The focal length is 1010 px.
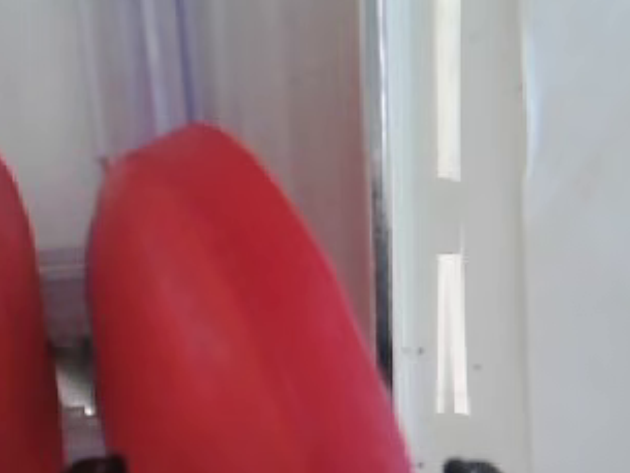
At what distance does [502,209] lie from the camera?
156 mm

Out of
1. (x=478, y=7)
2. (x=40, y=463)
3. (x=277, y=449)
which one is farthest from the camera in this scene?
(x=478, y=7)

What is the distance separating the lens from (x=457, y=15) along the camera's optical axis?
14.7cm

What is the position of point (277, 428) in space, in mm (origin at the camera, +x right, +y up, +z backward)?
(-3, -16, -85)

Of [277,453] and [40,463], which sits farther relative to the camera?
[40,463]

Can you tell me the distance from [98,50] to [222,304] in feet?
0.213

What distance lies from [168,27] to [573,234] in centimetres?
6.9

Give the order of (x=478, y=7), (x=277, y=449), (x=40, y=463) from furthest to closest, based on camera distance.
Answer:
(x=478, y=7) > (x=40, y=463) > (x=277, y=449)

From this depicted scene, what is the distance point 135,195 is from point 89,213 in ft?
0.158

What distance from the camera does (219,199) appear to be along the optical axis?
9.5cm

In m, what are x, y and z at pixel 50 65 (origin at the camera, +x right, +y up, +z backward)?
(-0.037, 0.024, -0.142)

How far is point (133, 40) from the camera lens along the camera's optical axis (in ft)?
0.466

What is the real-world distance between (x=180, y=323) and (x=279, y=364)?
1.3cm

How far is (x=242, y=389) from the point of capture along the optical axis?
88 mm

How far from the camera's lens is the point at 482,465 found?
0.384 ft

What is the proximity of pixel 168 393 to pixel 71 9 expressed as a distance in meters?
0.064

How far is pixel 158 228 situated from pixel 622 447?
103 millimetres

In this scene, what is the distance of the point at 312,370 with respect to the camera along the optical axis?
0.085 m

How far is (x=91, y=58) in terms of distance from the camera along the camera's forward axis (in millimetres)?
142

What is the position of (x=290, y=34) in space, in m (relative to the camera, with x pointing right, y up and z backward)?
(-0.004, 0.029, -0.144)

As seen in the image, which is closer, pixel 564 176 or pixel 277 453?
pixel 277 453

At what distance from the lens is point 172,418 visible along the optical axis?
3.98 inches
